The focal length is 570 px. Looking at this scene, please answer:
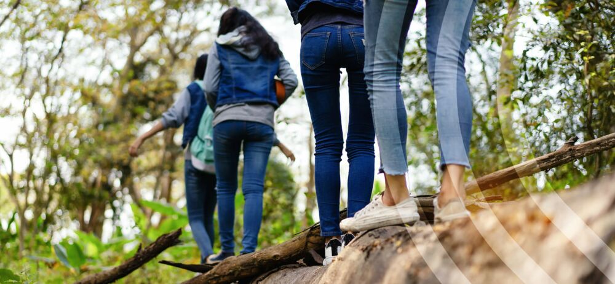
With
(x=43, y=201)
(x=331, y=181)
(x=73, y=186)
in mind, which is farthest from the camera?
(x=73, y=186)

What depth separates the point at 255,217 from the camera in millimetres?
3865

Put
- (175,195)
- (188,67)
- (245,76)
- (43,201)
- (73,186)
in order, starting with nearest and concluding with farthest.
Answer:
(245,76)
(43,201)
(73,186)
(188,67)
(175,195)

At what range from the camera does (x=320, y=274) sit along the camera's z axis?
2273 mm

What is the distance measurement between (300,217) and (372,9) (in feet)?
20.8

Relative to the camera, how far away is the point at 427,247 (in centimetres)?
153

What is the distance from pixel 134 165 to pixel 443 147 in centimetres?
1389

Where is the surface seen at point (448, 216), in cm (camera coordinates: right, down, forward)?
(40, 21, 163)

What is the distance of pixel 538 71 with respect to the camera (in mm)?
4082

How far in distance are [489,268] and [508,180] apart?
1790 millimetres

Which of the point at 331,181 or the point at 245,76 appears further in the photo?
the point at 245,76

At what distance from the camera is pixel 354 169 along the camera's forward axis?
2602mm

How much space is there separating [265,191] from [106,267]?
219 cm

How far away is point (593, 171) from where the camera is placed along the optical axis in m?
3.84

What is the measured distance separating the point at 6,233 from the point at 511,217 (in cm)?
878

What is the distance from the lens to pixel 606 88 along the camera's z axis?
366 centimetres

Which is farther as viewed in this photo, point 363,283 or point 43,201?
point 43,201

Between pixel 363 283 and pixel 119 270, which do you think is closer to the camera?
pixel 363 283

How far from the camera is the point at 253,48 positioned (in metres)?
3.98

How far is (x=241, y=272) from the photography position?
3045 mm

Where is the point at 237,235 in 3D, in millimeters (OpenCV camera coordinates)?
(-959, 1278, 7758)

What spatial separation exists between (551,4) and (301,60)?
218 cm

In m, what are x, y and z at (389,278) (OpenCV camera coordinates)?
(0.23, 0.37, 1.56)
